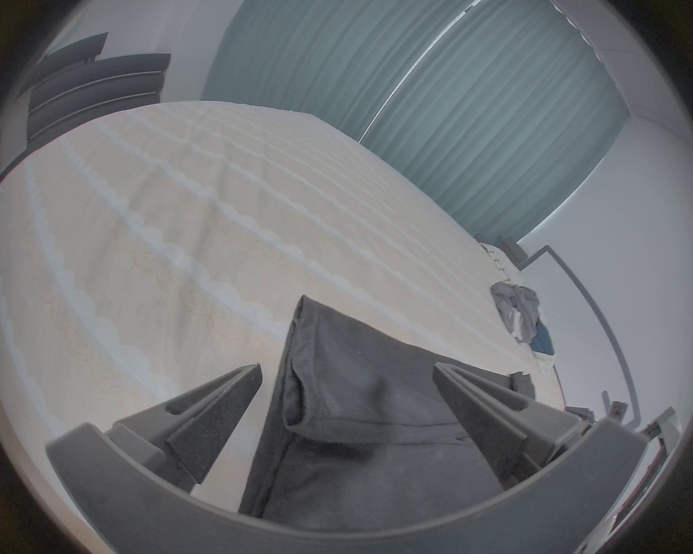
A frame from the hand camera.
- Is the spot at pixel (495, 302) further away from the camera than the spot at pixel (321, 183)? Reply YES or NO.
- YES
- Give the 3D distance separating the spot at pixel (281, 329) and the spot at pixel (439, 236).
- About 0.586 metres apart.
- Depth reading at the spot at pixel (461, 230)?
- Close to 1.050 metres.
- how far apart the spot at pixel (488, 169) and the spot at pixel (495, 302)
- ~1.271 metres
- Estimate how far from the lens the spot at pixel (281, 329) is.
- That's 0.132 metres.
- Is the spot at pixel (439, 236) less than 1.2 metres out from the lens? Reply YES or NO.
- YES
